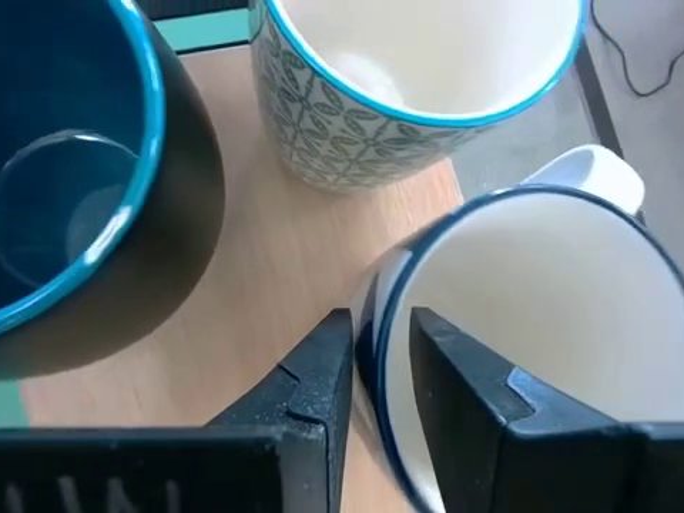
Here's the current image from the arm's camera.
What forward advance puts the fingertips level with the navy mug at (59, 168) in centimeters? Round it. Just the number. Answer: 7
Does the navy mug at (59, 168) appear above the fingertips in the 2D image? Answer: yes
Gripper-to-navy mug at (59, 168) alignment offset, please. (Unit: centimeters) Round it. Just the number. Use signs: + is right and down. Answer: -11, -3
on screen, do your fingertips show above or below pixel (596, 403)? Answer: above
